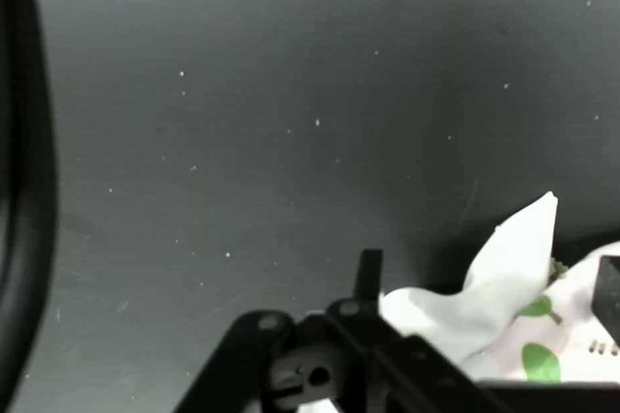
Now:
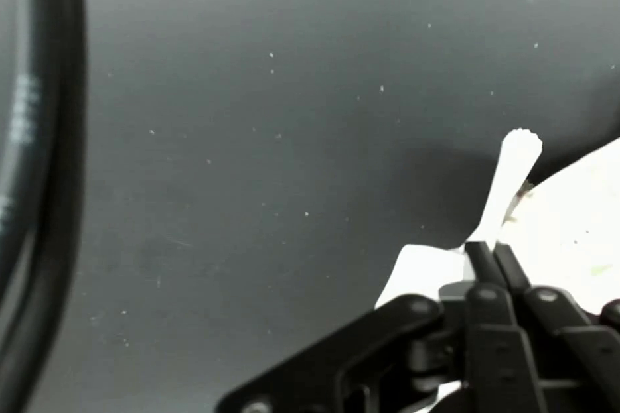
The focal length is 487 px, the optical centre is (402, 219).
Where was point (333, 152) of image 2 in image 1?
[258, 189]
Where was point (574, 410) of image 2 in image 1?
on the gripper
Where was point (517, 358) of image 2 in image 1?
on the gripper
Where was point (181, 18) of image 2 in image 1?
[62, 18]
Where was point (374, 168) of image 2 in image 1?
[306, 210]
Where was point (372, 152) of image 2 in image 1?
[304, 193]
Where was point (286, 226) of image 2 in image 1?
[204, 266]
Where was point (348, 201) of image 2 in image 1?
[277, 244]
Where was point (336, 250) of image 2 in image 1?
[263, 296]
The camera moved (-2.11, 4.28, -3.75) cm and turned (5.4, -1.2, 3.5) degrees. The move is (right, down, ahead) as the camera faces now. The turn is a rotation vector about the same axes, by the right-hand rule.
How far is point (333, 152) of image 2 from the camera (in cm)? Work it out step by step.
Match in image 1: (258, 189)
Lens distortion: small
With the camera's turn undone = (258, 189) rotated by (-5.4, 1.2, -3.5) degrees = (269, 243)
Parallax in y = 243 - 152 = 91 px
Pixels from centre = 243 - 219 = 24 px
Depth = (focal length * move down - pixels from centre * move ahead) / parallax = (487 * 4.28 - 24 * (-3.75)) / 91 = (2084.36 - (-90)) / 91 = 2174.36 / 91 = 23.9 cm
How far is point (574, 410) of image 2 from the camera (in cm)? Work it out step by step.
Match in image 1: it moves with the camera, so can't triangulate
Estimated depth ≈ 8.9 cm
